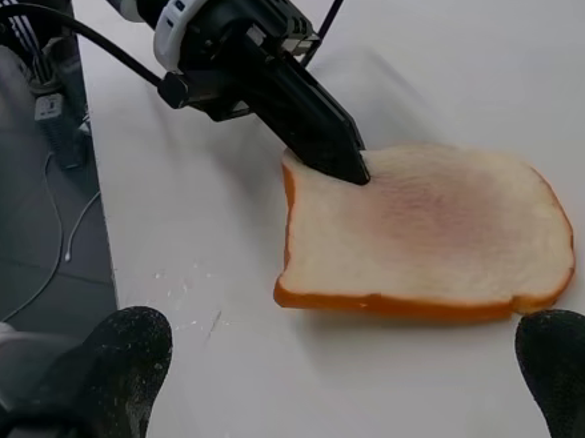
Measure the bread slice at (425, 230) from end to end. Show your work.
True size ≈ 13.8 cm
Opposite edges: (287, 221), (572, 241)
Size in pixels = √((572 - 287)² + (241 - 221)²) = 286 px
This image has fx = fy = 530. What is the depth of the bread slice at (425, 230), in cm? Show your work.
Depth = focal length × true size / size in pixels = 530 × 13.8 / 286 = 25.6 cm
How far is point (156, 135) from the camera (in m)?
0.36
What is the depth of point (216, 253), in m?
0.29
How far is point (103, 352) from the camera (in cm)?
8.0
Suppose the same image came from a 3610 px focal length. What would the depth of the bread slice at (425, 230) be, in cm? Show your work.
Depth = focal length × true size / size in pixels = 3610 × 13.8 / 286 = 174.2 cm
